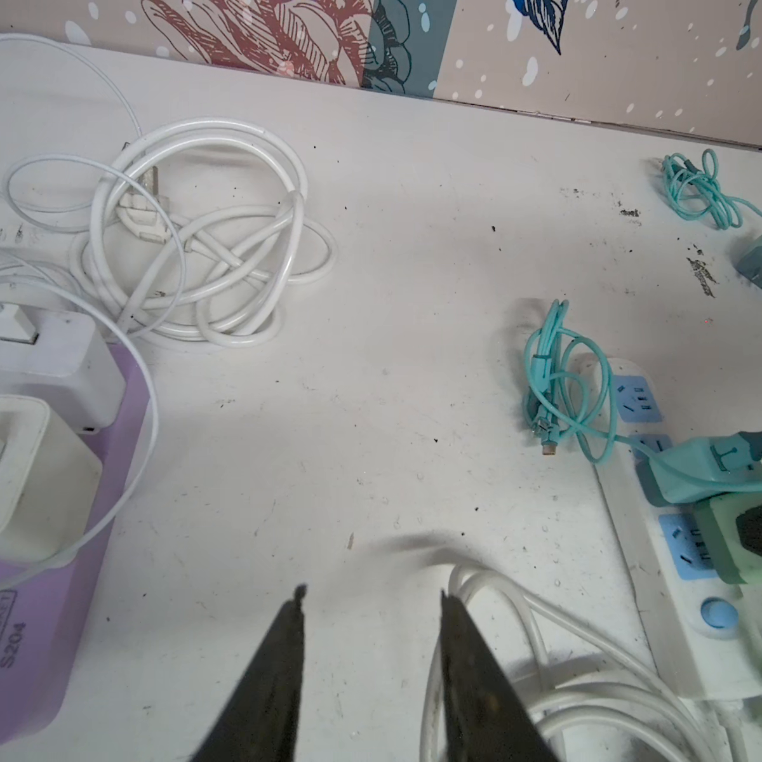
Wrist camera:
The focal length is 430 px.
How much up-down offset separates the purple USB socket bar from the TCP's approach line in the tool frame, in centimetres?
7.2 centimetres down
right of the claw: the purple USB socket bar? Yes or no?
no
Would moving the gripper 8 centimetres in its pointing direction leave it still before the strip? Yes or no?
yes
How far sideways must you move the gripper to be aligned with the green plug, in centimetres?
18.9 centimetres to the right
